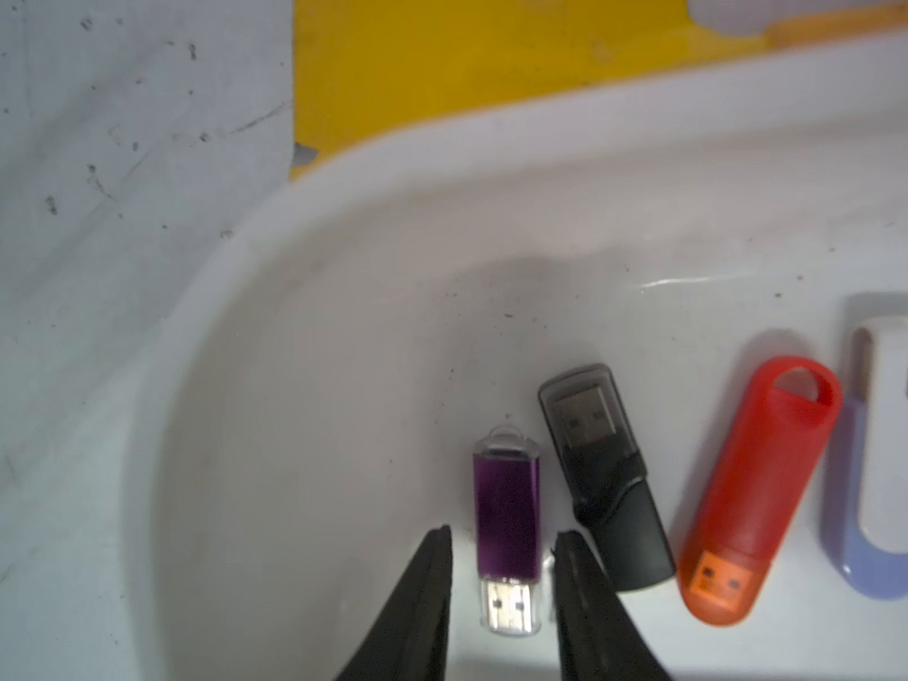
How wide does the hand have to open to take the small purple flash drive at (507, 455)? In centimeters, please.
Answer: 1.7 cm.
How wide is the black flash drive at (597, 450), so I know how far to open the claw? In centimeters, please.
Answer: 1.9 cm.
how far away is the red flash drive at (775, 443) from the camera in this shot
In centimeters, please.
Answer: 8.8 cm.
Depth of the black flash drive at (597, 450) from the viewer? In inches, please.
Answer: 3.8 in.
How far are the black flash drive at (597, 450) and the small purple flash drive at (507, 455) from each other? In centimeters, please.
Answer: 2.4 cm.
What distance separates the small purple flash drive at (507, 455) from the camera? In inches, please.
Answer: 4.0 in.
